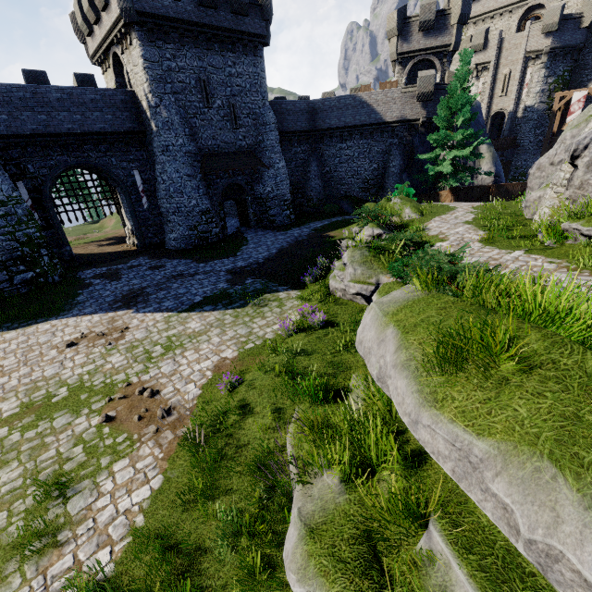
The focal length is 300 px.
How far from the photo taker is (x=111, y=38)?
20.1m

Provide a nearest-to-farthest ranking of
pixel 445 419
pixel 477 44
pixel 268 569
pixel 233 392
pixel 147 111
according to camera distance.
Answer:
pixel 445 419 → pixel 268 569 → pixel 233 392 → pixel 147 111 → pixel 477 44

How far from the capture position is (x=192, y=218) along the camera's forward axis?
22.7 meters

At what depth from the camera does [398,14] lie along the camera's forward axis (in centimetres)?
2700

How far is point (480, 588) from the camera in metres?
2.71

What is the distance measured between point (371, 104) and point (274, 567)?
32.6 metres

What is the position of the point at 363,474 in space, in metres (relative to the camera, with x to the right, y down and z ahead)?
(1.04, 2.77, 4.61)

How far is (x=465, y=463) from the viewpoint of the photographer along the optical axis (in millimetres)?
2697

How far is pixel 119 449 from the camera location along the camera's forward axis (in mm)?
6738

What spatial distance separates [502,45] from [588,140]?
3804 centimetres

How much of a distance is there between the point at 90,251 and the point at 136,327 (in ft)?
64.4

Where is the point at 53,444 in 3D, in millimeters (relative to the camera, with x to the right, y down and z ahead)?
(-5758, 3521, 7020)

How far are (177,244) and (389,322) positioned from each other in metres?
21.7

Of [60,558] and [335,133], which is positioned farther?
[335,133]

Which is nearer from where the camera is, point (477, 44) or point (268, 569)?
point (268, 569)

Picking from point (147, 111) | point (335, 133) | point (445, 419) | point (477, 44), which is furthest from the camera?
point (477, 44)

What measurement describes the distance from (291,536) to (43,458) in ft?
20.5

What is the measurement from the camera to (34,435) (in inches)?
288

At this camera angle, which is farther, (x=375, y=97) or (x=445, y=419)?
(x=375, y=97)

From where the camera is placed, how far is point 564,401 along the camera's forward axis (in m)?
2.44

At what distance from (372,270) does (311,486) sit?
6700mm

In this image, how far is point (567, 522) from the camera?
1971mm

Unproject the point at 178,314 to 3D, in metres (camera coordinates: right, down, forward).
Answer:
(-4.92, 0.76, 12.45)
